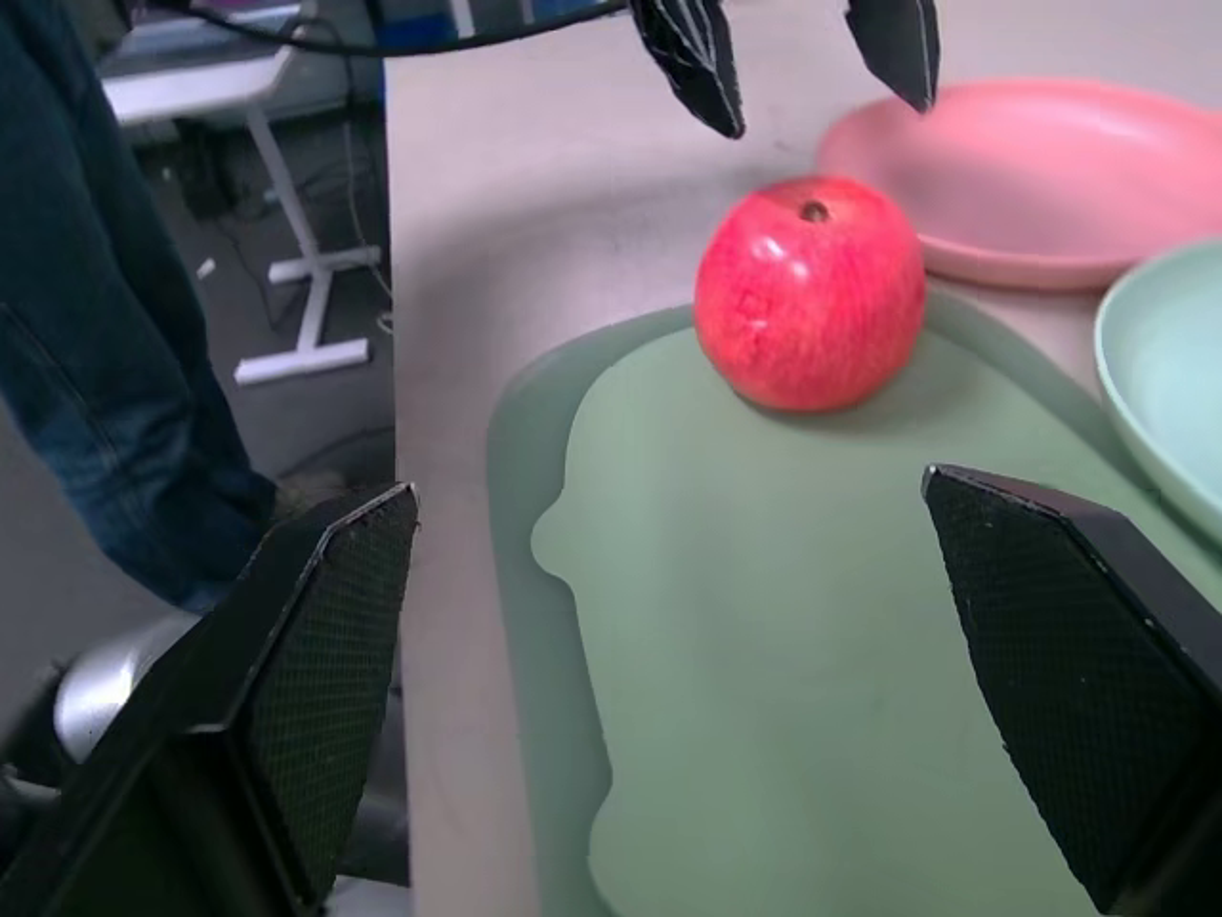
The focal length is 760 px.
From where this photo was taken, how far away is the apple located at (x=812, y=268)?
roughly 22.6 cm
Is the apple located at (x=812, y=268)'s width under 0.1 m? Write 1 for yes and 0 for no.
1
